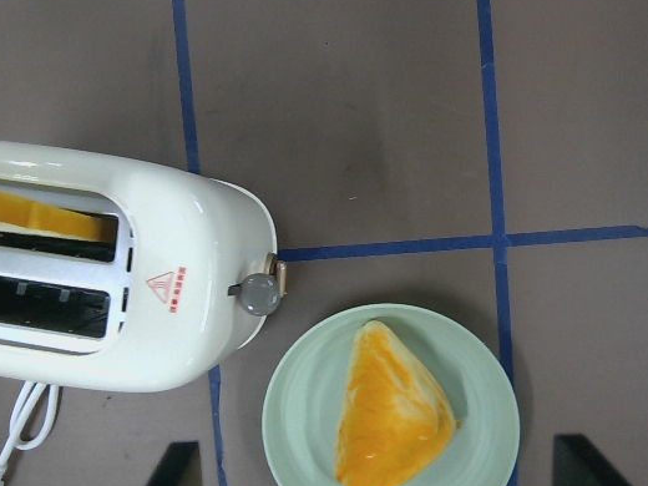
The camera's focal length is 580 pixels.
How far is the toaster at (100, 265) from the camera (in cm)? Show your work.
Actual size ~ 12.9 cm
Endpoints: (86, 388), (113, 155)
Size in pixels = sqrt((113 - 86)**2 + (388 - 155)**2) = 235 px
Depth = focal length * actual size / size in pixels = 580 * 12.9 / 235 = 31.8 cm
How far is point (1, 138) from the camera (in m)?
0.479
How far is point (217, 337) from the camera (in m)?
0.326
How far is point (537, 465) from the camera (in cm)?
46.9
